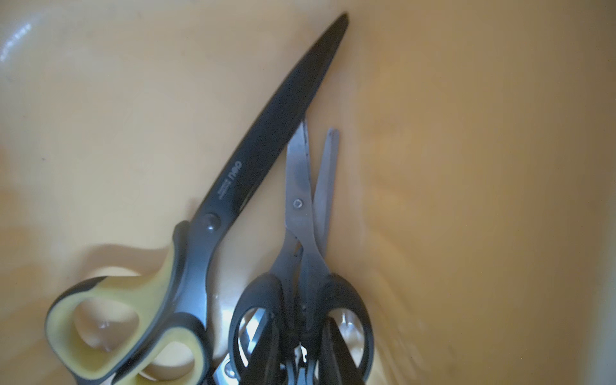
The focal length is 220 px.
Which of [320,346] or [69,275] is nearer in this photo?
[320,346]

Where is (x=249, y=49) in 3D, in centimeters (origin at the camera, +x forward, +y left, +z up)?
(8.3, 1.9, 5.5)

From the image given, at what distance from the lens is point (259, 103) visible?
3.43 inches

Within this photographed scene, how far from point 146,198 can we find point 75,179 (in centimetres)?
3.4

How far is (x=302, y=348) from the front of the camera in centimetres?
9.4

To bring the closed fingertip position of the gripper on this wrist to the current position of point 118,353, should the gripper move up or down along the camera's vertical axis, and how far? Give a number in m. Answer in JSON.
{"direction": "down", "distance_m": 0.018}

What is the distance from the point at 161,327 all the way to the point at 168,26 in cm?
11.9

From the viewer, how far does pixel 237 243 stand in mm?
98

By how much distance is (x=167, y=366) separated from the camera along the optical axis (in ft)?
0.368

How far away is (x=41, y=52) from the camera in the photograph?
0.088m

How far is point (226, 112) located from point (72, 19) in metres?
0.067

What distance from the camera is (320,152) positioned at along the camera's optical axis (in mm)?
94

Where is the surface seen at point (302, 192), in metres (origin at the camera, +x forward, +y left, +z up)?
(0.095, -0.002, 0.004)

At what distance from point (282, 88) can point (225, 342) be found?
112 mm

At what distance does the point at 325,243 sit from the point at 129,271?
9.5 cm

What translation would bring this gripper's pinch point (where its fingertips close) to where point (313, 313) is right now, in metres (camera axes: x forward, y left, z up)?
(0.002, -0.006, 0.004)

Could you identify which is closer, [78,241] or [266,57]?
[266,57]

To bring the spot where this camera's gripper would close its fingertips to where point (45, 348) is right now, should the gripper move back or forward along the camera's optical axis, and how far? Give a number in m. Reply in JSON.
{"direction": "forward", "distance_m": 0.020}

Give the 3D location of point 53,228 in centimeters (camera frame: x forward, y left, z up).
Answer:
(10.3, 11.7, -1.1)

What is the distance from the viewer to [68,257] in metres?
0.106

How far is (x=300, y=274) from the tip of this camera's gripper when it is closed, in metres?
0.020

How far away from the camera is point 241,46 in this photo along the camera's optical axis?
0.083 meters

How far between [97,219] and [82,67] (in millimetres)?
60

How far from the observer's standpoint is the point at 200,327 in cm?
10.2
